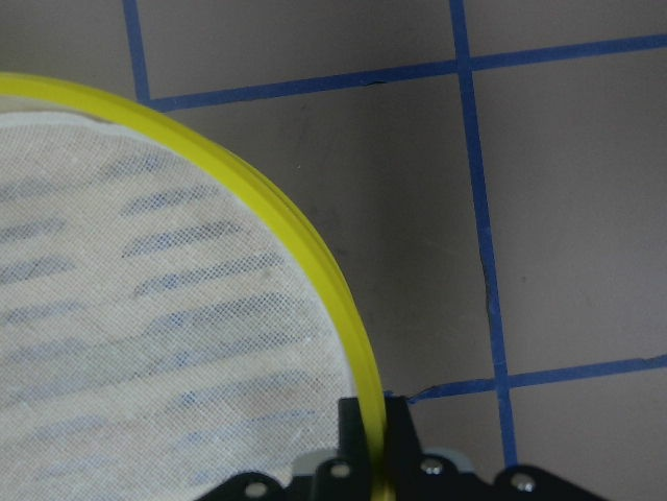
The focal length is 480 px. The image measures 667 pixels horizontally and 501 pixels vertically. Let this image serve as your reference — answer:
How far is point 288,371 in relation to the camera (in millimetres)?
164

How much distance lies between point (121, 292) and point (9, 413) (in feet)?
0.193

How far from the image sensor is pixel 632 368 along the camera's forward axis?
36.5 cm

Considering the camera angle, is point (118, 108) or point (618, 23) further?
point (618, 23)

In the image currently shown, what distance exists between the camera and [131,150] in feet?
0.521

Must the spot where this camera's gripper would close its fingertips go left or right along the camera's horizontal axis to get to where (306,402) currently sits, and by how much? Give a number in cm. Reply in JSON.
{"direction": "left", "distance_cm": 2.2}

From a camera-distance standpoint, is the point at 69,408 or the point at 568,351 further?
the point at 568,351

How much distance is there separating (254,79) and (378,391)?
0.280 meters

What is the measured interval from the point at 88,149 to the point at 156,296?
5.3 cm

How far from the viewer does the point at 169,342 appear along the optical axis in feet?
0.544

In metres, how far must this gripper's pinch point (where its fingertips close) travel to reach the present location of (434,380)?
0.217

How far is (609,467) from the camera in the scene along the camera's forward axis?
370mm

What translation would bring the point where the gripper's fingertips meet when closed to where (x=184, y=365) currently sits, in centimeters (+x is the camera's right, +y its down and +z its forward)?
(-6.4, -1.9, 0.7)

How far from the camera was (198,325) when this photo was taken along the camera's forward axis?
0.541ft

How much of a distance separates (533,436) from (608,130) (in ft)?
0.773

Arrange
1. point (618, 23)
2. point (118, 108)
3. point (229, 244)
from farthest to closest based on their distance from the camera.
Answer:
point (618, 23)
point (229, 244)
point (118, 108)

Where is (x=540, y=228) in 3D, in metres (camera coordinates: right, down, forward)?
(0.148, -0.014, 0.355)

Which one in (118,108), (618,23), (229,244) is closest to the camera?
(118,108)

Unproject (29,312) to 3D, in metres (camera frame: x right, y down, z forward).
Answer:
(-0.107, 0.023, 0.166)

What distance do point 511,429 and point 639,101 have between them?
0.859 feet

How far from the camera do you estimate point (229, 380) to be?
0.166 m

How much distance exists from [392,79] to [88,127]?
24.3 cm

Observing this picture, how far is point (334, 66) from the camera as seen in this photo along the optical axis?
0.351 metres

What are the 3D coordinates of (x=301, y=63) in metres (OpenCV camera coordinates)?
(-0.028, -0.134, 0.351)

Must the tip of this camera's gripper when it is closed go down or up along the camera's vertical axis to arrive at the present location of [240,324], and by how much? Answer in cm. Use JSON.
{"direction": "up", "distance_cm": 3.4}

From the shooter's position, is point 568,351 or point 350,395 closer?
point 350,395

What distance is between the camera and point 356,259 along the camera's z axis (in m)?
0.358
